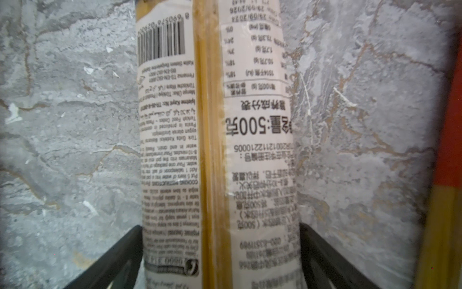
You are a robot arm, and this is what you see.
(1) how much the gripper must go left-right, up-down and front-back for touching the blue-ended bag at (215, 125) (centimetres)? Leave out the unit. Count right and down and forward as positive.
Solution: [-0.1, -6.1, 0.7]
